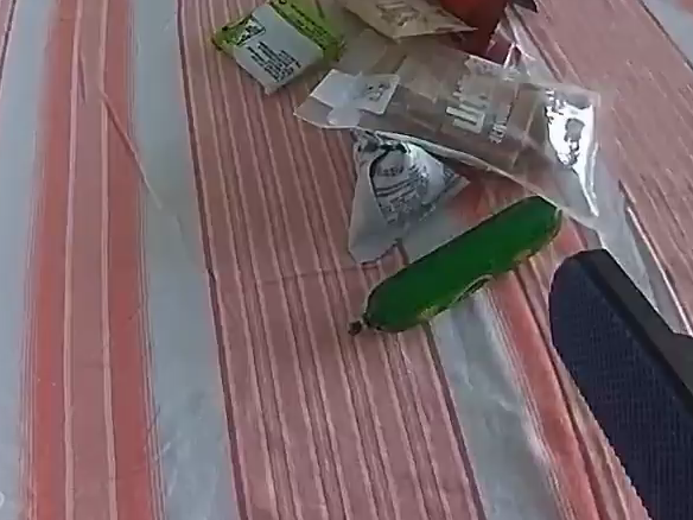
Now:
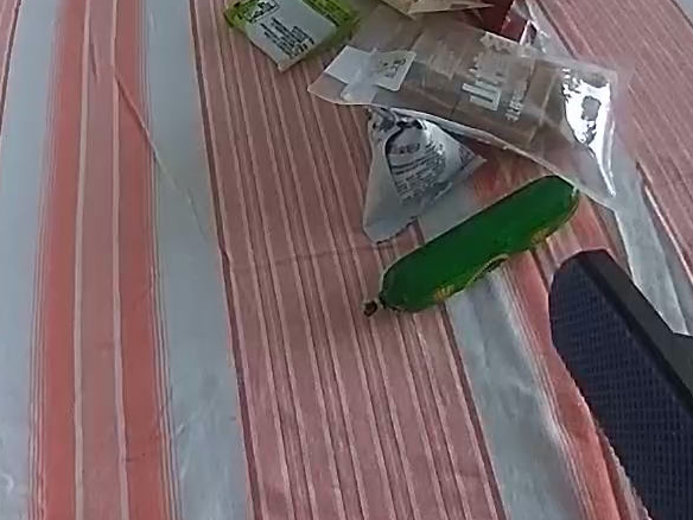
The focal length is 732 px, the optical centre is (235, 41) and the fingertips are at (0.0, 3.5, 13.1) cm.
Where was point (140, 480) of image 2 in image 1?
[129, 496]
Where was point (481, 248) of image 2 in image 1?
[465, 269]
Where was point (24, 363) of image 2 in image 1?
[14, 382]
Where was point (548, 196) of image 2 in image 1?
[531, 217]
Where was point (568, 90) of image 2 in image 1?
[552, 112]
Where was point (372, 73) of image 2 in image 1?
[356, 96]
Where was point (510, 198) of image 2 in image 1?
[494, 220]
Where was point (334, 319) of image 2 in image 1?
[319, 340]
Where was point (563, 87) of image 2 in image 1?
[546, 109]
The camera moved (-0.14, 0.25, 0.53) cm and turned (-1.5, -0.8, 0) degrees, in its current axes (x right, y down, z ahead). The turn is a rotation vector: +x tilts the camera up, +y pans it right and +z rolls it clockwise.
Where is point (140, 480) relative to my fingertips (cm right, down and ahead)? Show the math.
Match in image 1: (129, 496)
Lens distortion: too large to triangulate
Estimated depth ≈ 23.4 cm
Right of the camera ≈ -3.5 cm
Down from the camera ≈ 16.3 cm
From the fingertips = (right, down, depth) - fingertips = (-3.5, 16.3, 23.4) - (0.0, 3.5, 13.1) = (-3.5, 12.8, 10.3) cm
Between the fingers? no
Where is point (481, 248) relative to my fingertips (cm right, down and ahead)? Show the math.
Match in image 1: (465, 269)
Lens distortion: too large to triangulate
Estimated depth ≈ 26.9 cm
Right of the camera ≈ 9.7 cm
Down from the camera ≈ 8.2 cm
From the fingertips = (right, down, depth) - fingertips = (9.7, 8.2, 26.9) - (0.0, 3.5, 13.1) = (9.7, 4.7, 13.8) cm
Between the fingers? no
